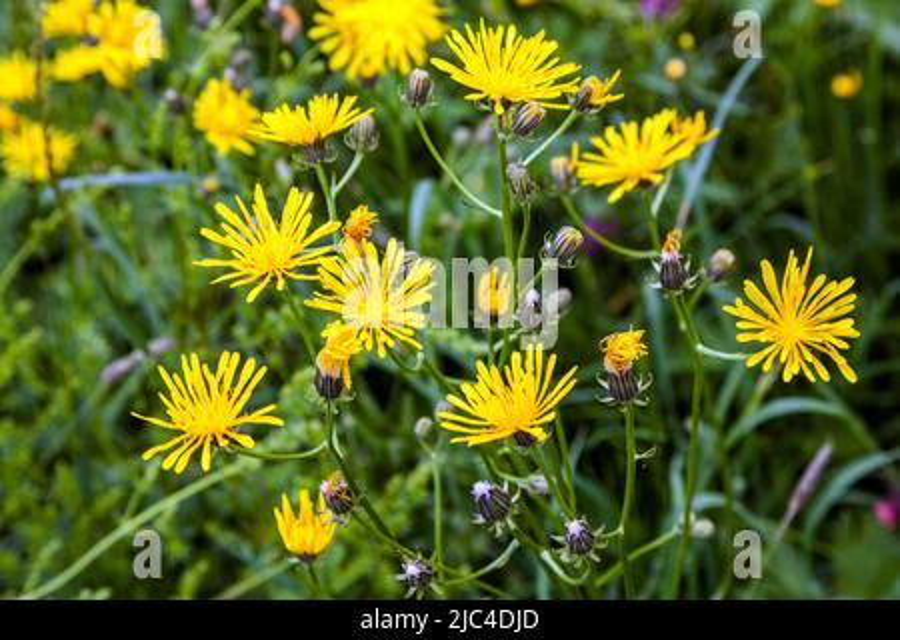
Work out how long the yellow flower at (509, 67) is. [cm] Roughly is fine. 3 centimeters
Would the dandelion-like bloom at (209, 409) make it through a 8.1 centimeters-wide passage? yes
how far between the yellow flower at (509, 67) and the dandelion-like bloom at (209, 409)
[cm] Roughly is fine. 10 centimeters
